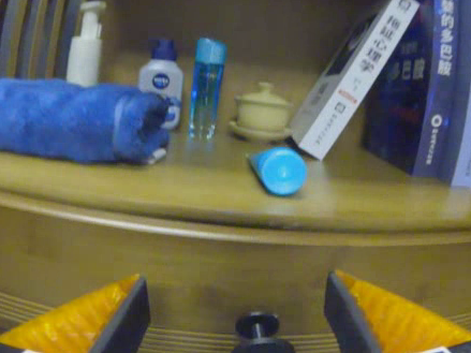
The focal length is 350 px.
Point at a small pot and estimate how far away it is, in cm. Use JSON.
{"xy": [264, 111], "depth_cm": 43.6}
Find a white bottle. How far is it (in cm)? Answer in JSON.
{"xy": [160, 73], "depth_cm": 44.9}
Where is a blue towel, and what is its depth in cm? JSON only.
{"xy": [49, 119], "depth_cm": 23.3}
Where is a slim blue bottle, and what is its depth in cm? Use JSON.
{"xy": [207, 76], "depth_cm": 44.5}
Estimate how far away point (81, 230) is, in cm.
17.7
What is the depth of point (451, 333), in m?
0.08
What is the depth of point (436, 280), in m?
0.20
